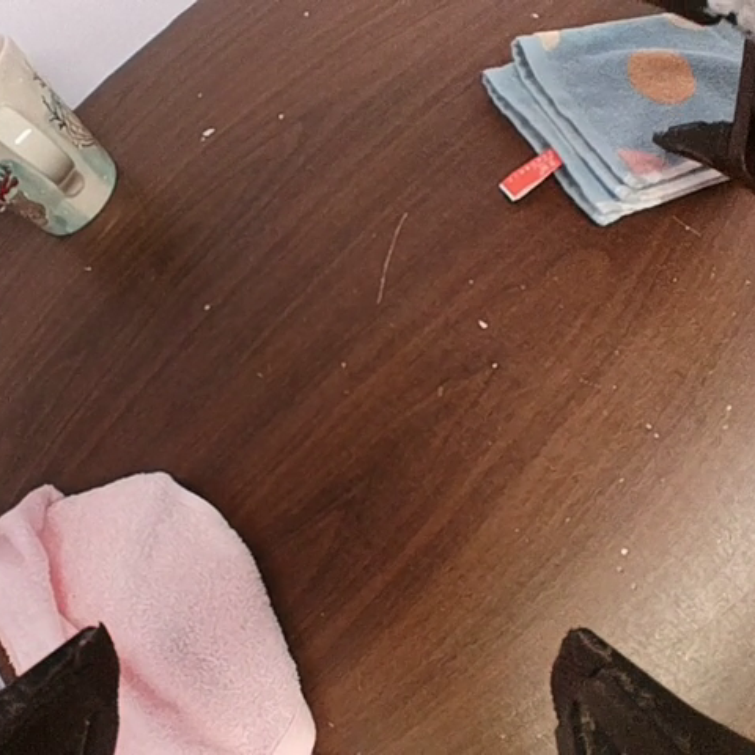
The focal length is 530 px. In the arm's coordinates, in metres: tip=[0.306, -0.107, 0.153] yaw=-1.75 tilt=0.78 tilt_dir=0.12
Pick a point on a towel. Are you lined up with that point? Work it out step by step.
Towel: at (132, 554)
Where the gripper would land if lowered straight down: (424, 604)
Gap right in the image ≈ -0.144 m
Gap up in the image ≈ 0.020 m
Image right, in the arm's axes = (cos(yaw), sin(yaw)) = (cos(-1.75), sin(-1.75)) = (-0.178, -0.984)
Image up, in the arm's axes = (-sin(yaw), cos(yaw)) = (0.984, -0.178)
Move = gap right × image right + gap up × image up = -0.144 × (-0.178, -0.984) + 0.020 × (0.984, -0.178) = (0.045, 0.138) m
New position = tip + move = (0.306, -0.107) + (0.045, 0.138) = (0.351, 0.031) m
Length of the move = √(0.045² + 0.138²) = 0.145 m
Lined up (within 0.02 m)? 0.145 ≥ 0.02, so no
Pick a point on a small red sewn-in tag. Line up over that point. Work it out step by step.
Small red sewn-in tag: at (545, 164)
Where the gripper would land if lowered straight down: (424, 604)
Gap right in the image ≈ 0.081 m
Gap up in the image ≈ 0.214 m
Image right, in the arm's axes = (cos(yaw), sin(yaw)) = (cos(-1.75), sin(-1.75)) = (-0.178, -0.984)
Image up, in the arm's axes = (-sin(yaw), cos(yaw)) = (0.984, -0.178)
Move = gap right × image right + gap up × image up = 0.081 × (-0.178, -0.984) + 0.214 × (0.984, -0.178) = (0.196, -0.118) m
New position = tip + move = (0.306, -0.107) + (0.196, -0.118) = (0.502, -0.225) m
Length of the move = √(0.196² + (-0.118)²) = 0.229 m
Lined up before the move (within 0.02 m)? 0.229 ≥ 0.02, so no
